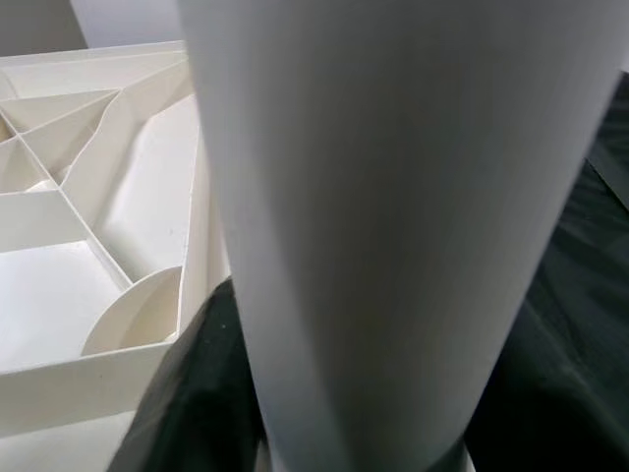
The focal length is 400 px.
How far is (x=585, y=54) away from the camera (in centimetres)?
4.3

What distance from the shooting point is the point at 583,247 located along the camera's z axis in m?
0.21

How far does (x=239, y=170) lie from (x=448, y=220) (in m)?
0.03

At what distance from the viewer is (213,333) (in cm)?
6.3

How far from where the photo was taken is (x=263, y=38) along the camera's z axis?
0.04 metres

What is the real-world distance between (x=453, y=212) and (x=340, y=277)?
1.7 centimetres

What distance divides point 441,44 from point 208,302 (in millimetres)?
53

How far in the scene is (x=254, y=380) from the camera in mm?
62

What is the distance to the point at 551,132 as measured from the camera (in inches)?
1.87

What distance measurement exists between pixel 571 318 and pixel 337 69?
0.18 m

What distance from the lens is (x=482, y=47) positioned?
0.04 m

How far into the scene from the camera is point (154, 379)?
0.06m

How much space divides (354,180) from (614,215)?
0.26 m

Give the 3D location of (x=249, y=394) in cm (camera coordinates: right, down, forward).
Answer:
(-1.0, 2.5, 6.1)

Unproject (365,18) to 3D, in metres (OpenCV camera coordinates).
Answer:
(0.005, -0.022, 0.041)

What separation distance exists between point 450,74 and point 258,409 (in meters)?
0.06

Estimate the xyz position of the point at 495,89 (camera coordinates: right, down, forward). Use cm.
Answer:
(2.0, -1.6, 4.4)

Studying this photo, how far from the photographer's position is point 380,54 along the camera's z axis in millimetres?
43
